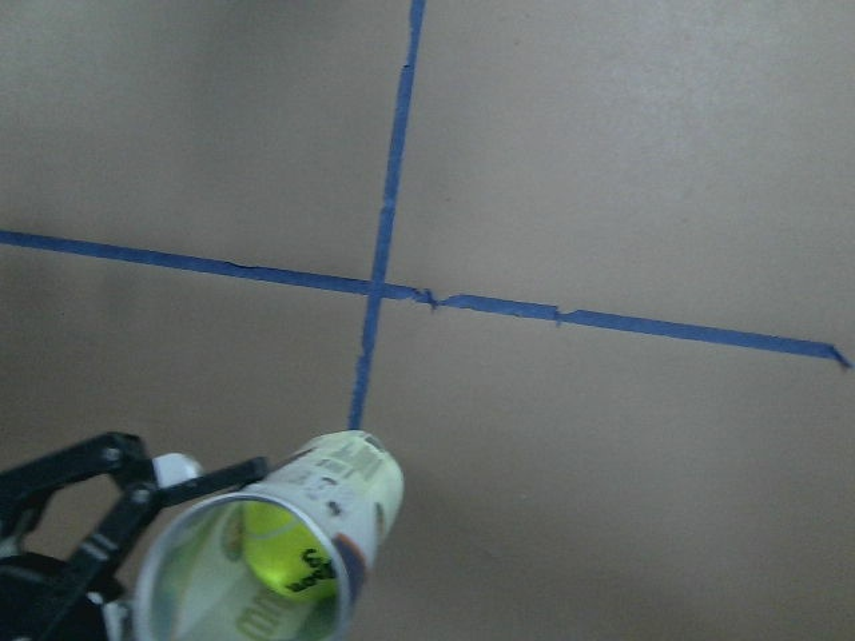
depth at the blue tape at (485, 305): 42.4 cm
